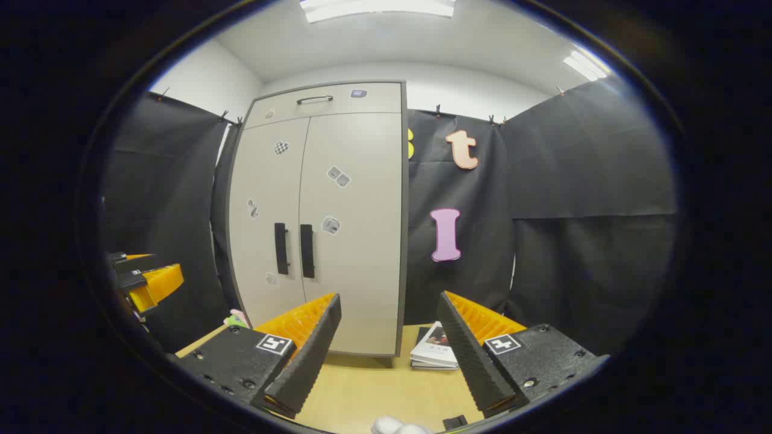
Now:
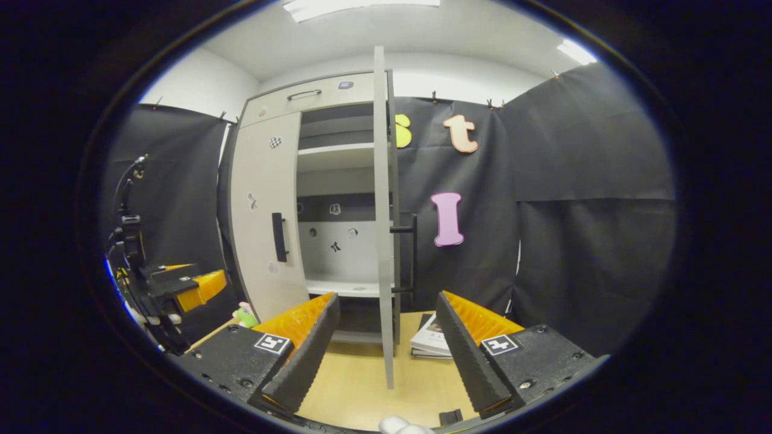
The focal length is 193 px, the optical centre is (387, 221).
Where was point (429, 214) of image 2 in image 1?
[427, 230]
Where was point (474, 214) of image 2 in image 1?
[471, 231]
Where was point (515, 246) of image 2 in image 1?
[510, 262]
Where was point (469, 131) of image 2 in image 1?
[470, 147]
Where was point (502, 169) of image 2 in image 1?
[501, 185]
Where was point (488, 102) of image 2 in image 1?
[490, 118]
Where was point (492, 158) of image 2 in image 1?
[491, 175]
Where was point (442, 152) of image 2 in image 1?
[443, 167]
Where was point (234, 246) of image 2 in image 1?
[230, 254]
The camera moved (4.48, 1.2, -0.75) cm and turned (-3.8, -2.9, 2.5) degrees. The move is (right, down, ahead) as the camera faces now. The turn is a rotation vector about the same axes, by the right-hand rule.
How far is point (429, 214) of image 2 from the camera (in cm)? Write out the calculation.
In image 1: (427, 230)
Lens distortion: small
Corrected for the turn = (427, 230) rotated by (3.8, 2.9, -2.5) degrees = (437, 215)
Disparity in x = 437 − 429 = 8 px, too small to triangulate
Depth by eye ≈ 101.8 cm
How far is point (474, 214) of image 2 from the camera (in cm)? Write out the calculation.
In image 1: (471, 231)
Lens distortion: small
Corrected for the turn = (471, 231) rotated by (3.8, 2.9, -2.5) degrees = (483, 214)
Disparity in x = 483 − 474 = 9 px, too small to triangulate
Depth by eye ≈ 101.4 cm
